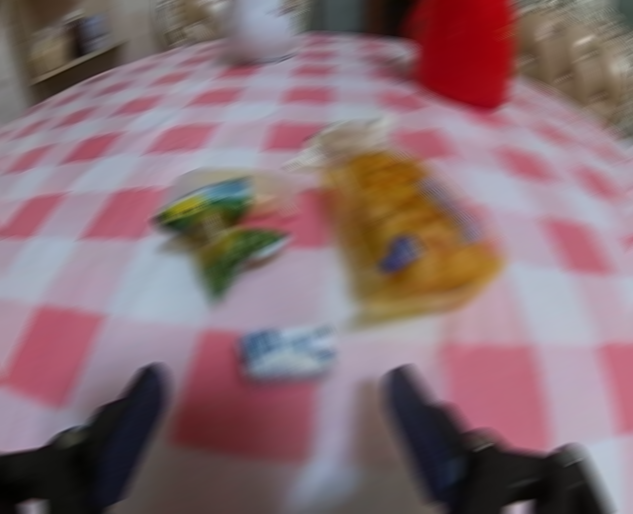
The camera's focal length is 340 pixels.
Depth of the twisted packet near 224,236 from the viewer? About 16.1cm.
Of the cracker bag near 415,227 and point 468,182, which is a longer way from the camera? Point 468,182.
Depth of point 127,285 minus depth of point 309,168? About -8.0cm.
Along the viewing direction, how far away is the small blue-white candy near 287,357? About 12.3cm.
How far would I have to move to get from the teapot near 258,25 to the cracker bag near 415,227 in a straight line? About 42.1cm.
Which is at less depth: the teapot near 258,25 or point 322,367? Point 322,367.
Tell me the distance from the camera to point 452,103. About 37.1cm.
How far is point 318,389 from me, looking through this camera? About 12.9cm.
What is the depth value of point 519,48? About 76.4cm.
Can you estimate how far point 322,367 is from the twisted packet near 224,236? About 7.9cm.
